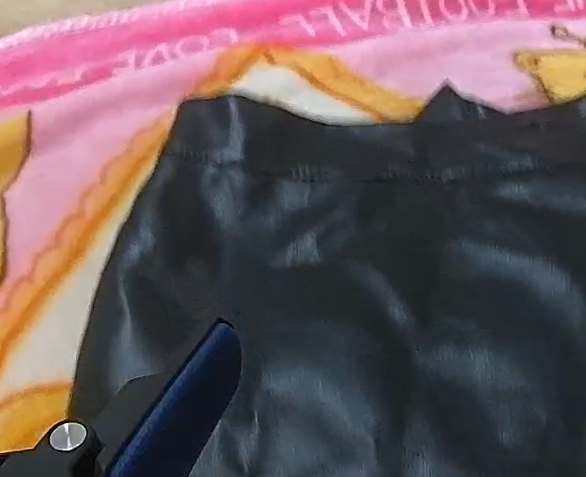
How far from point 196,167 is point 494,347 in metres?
0.157

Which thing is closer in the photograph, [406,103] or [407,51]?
[406,103]

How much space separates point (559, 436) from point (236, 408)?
114 millimetres

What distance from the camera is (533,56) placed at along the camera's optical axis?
41.6 cm

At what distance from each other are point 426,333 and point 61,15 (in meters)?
0.668

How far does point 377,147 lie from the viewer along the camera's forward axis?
27.2 centimetres

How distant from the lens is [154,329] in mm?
213

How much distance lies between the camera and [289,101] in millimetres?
401

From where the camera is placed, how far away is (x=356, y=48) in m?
0.441

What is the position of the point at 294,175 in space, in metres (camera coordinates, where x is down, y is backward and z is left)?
(-0.030, -0.257, 0.000)

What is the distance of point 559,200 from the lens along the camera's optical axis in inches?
9.19

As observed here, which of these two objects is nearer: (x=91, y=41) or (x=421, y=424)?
(x=421, y=424)

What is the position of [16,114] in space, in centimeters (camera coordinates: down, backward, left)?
(-8.8, -39.1, 23.0)

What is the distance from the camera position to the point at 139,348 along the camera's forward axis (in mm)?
209

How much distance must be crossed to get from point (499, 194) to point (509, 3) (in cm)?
33.5

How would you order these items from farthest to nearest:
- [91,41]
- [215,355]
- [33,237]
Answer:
[91,41], [33,237], [215,355]

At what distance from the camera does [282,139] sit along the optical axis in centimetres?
27.1

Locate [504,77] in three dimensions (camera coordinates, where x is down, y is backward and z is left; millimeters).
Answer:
(-129, -395, -165)

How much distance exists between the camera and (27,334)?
0.275m

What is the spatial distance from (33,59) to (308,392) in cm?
48.0

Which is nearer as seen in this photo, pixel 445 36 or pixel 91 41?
pixel 445 36

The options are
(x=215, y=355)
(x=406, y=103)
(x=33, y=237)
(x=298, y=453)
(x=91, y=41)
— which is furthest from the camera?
(x=91, y=41)

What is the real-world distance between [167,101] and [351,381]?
291mm
